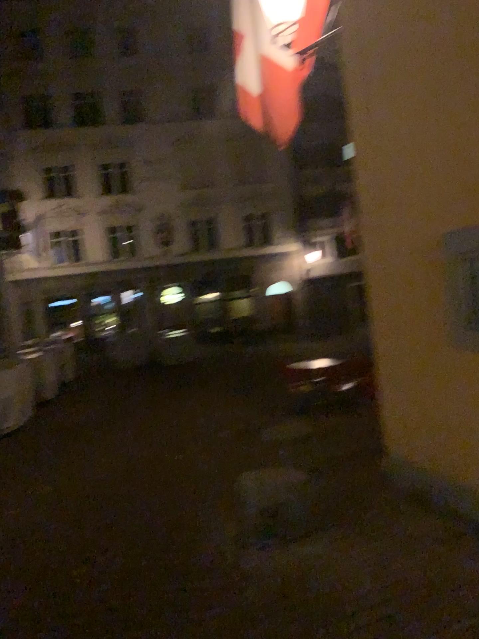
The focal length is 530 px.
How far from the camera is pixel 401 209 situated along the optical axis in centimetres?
355

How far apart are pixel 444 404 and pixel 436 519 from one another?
738 millimetres

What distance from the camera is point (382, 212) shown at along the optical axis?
378cm

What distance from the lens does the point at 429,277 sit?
11.1 feet

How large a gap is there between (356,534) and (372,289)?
1.72 m

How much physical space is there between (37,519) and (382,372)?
2.92 meters

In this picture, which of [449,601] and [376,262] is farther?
[376,262]

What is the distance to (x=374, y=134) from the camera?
147 inches

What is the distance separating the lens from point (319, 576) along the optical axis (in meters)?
2.96

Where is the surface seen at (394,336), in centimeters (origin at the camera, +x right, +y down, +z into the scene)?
(112, 18, 381)

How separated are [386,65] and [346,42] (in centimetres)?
60

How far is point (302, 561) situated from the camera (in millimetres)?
3146

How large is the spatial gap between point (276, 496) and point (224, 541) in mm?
465

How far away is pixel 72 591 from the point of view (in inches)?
121

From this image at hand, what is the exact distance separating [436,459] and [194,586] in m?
1.77

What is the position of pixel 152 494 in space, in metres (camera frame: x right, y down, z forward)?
(-0.73, 1.55, 4.53)

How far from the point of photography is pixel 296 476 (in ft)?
12.1

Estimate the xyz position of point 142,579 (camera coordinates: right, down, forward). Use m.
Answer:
(-0.57, 1.58, 3.15)

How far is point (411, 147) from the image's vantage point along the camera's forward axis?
3367mm
